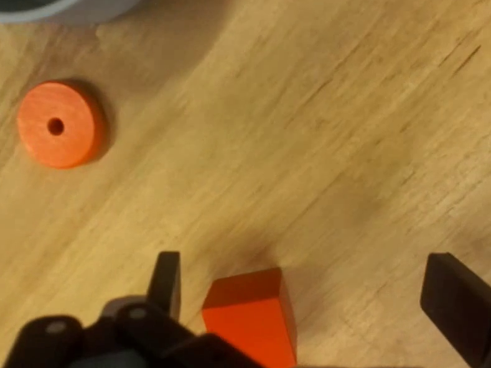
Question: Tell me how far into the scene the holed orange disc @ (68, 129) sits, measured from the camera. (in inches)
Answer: 7.5 in

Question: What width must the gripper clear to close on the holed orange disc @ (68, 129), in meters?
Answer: 0.037 m

